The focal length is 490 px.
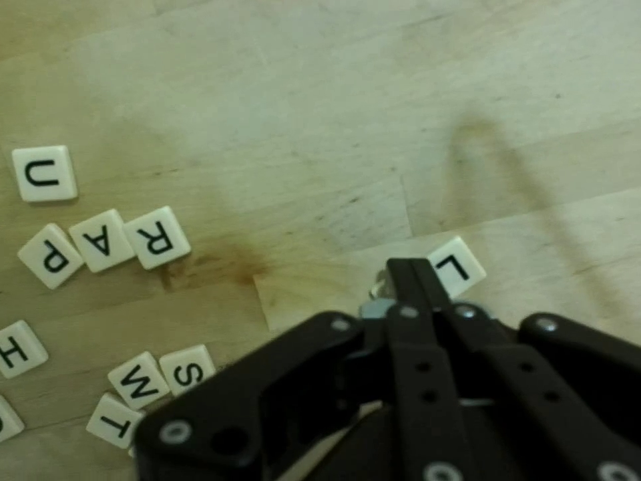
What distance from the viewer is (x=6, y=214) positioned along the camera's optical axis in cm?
17.9

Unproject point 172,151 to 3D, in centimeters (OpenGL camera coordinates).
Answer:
(-5.2, 3.1, -17.1)

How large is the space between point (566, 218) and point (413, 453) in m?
0.131

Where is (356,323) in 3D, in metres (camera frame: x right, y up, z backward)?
(0.009, -0.021, -0.122)

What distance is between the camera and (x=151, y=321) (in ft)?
0.618

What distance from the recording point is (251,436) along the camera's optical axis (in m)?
0.087

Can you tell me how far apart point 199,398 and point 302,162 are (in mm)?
98

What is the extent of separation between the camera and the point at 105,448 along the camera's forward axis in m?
0.203

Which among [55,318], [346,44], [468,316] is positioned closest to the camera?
[468,316]

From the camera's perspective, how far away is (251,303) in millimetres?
185

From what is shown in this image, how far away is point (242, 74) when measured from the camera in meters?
0.164

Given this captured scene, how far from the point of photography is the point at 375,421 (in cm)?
9.1

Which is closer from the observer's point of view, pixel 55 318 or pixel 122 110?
pixel 122 110

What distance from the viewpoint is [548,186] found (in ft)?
0.560

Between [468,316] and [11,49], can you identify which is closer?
[468,316]

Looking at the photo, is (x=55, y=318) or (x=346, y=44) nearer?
(x=346, y=44)

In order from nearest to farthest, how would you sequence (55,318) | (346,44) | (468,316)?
(468,316) → (346,44) → (55,318)

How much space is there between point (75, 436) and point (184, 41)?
163mm

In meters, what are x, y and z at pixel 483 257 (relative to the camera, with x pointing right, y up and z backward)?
(0.059, -0.006, -0.178)

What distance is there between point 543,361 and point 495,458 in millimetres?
26

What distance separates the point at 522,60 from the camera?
16.1 centimetres

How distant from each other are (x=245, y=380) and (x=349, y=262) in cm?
8.7

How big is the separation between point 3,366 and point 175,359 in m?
0.068
